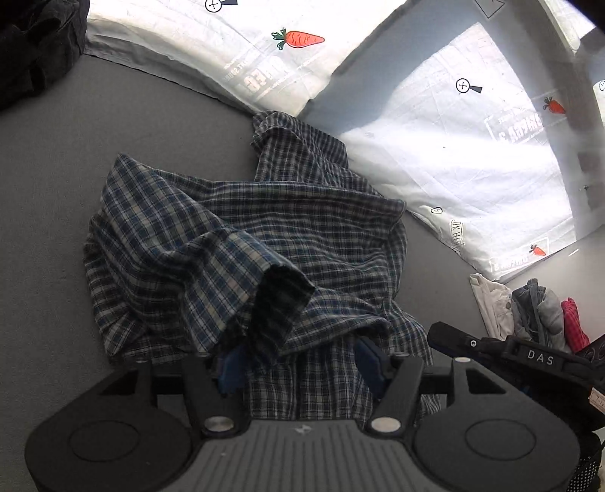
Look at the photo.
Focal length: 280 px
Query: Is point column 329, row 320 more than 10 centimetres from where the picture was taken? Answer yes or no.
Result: Yes.
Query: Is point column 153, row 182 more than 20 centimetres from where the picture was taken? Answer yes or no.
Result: No.
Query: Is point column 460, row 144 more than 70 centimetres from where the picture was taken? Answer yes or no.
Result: No.
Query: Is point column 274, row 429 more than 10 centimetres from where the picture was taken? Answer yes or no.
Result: No.
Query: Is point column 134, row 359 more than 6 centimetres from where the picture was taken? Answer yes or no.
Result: Yes.
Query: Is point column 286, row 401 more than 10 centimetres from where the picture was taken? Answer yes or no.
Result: Yes.
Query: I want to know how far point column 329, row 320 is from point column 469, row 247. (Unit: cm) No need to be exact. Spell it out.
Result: Sixty-four centimetres.
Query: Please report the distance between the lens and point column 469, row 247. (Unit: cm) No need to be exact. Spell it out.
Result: Sixty-seven centimetres.
